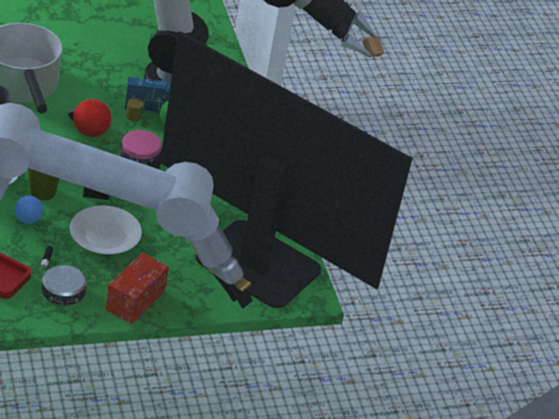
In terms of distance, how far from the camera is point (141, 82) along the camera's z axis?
3.704 metres

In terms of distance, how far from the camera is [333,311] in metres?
3.355

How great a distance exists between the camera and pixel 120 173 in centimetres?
288.2

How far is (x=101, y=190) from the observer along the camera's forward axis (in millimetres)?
2899

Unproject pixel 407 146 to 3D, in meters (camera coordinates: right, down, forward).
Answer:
(0.397, -0.196, 5.222)

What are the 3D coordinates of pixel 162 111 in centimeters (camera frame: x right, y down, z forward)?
(-25.5, -21.5, 367.7)

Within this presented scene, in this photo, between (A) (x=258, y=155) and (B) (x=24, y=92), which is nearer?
(A) (x=258, y=155)

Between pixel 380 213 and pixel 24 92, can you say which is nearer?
pixel 380 213

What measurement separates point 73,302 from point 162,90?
2.125 feet

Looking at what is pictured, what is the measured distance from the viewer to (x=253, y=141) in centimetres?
325.2

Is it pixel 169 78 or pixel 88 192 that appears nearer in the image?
pixel 88 192

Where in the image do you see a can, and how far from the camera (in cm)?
(64, 285), 324.5 cm

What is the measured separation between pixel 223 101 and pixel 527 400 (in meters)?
1.617

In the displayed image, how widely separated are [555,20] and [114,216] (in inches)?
111.90

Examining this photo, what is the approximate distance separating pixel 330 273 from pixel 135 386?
0.720 meters

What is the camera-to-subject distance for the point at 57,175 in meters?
2.886

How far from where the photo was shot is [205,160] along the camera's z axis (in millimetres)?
3357

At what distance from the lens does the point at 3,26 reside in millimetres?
3745
